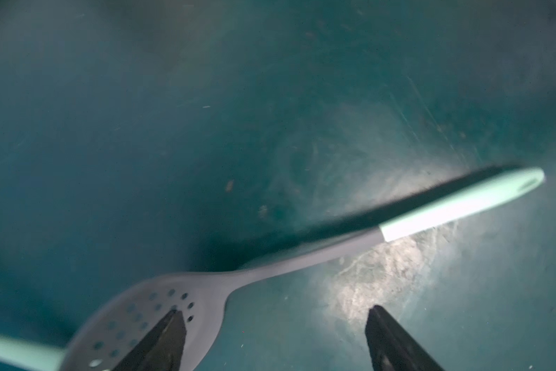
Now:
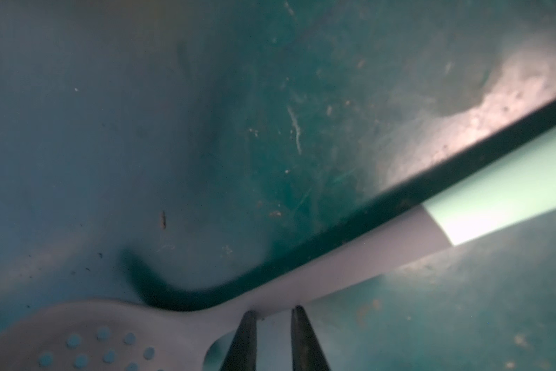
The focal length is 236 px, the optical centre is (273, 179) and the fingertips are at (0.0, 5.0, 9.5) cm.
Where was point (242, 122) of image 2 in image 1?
[291, 142]
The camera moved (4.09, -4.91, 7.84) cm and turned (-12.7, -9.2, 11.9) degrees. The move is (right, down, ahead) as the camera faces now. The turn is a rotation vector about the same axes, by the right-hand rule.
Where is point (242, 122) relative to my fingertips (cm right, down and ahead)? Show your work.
Match in image 1: (291, 142)
Lens distortion: small
Without the rotation = (291, 142) rotated by (12.7, 9.2, -11.9) degrees = (318, 77)
Shift in x = 318 − 242 = 76 px
Pixels from centre = 318 − 273 = 45 px
Depth = (focal length × move right − pixels from centre × move ahead) ÷ shift = (236 × 4.09 − 45 × 7.84) ÷ 76 = (965.24 − 352.8) ÷ 76 = 612.44 ÷ 76 = 8.1 cm
Right of the camera ≈ -1.0 cm
Down from the camera ≈ -1.8 cm
Offset = (right, down, depth) − fingertips = (-1.0, -1.8, 8.1) − (0.0, 5.0, 9.5) = (-1.0, -6.8, -1.4) cm
Between the fingers? no
